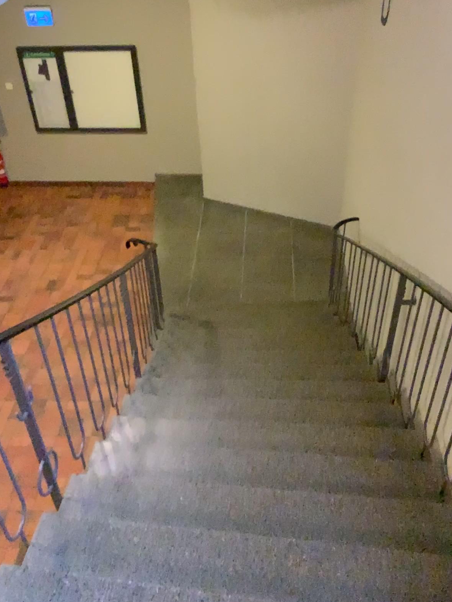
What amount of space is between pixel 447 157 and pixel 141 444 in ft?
6.82

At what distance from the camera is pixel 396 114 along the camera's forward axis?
415 cm

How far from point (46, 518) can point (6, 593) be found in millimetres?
390

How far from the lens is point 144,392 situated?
383 cm

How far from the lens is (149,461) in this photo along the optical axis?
2914mm

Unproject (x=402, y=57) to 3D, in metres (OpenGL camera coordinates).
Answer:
(1.16, 1.60, -3.96)

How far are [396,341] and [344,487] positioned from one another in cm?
135

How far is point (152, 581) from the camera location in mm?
2034

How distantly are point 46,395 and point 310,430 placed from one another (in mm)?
1423

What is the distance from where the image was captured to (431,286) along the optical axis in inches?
119

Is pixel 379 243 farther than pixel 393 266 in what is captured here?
Yes

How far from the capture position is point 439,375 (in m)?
2.90

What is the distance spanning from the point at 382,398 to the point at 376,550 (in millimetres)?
1570

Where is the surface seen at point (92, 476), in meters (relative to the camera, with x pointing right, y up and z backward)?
(-0.59, -0.78, -2.76)

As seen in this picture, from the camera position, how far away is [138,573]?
208 cm

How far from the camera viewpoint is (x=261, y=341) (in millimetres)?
4807

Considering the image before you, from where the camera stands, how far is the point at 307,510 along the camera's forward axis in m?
2.53

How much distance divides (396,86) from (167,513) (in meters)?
3.20

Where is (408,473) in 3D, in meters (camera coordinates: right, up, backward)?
(0.84, -0.79, -2.83)
